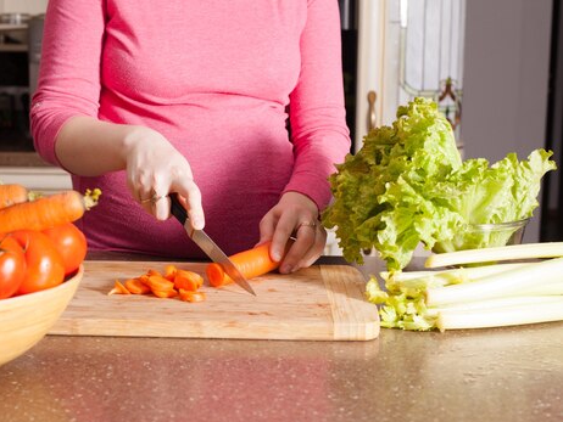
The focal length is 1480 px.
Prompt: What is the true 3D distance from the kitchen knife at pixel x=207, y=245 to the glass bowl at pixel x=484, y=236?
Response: Around 35.7 cm.

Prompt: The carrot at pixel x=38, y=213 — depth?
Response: Around 168.5 cm.

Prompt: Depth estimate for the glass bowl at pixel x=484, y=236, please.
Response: Maybe 191.2 cm.

